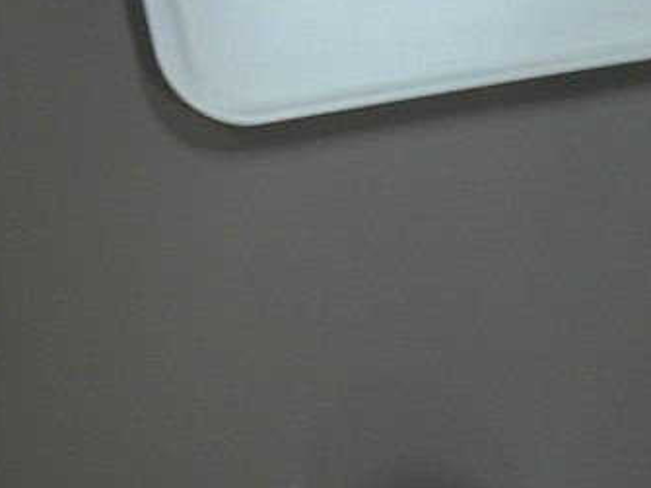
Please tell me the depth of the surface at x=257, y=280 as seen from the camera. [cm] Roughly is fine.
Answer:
35cm.
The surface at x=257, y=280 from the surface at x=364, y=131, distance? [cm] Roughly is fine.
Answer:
8cm.
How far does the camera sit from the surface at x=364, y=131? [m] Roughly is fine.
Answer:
0.37m.
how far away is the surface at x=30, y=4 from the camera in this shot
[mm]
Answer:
344mm.
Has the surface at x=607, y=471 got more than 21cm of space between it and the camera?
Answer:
Yes.
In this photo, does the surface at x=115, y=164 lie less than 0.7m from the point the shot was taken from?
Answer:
Yes.
